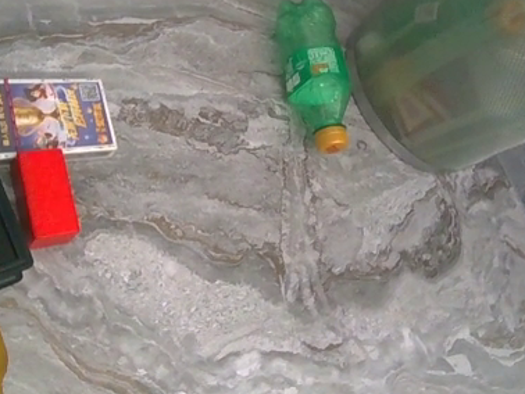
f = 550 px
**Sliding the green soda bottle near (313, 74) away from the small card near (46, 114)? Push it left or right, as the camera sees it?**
right

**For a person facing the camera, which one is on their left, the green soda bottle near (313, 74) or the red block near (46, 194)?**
the green soda bottle

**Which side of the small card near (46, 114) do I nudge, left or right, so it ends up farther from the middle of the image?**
right

